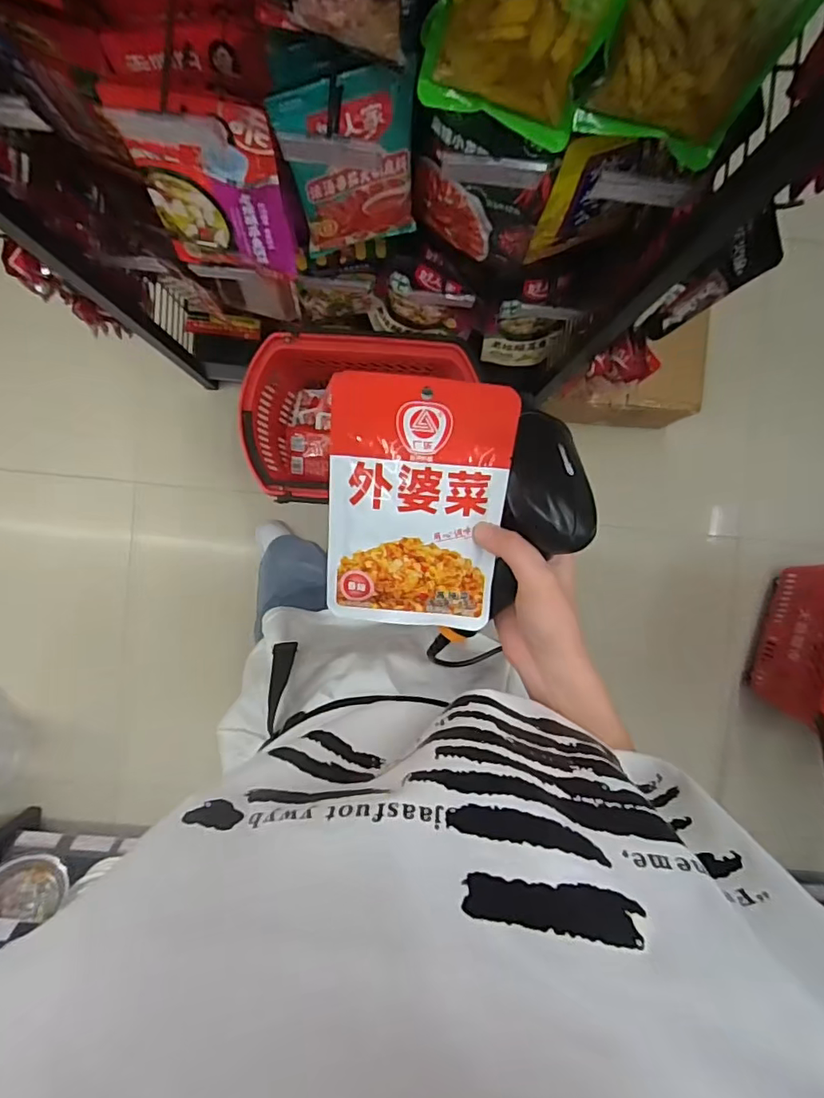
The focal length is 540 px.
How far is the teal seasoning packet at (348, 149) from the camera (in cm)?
69.1
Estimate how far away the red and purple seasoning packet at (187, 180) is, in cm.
65.7
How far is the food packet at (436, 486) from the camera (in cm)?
35.9
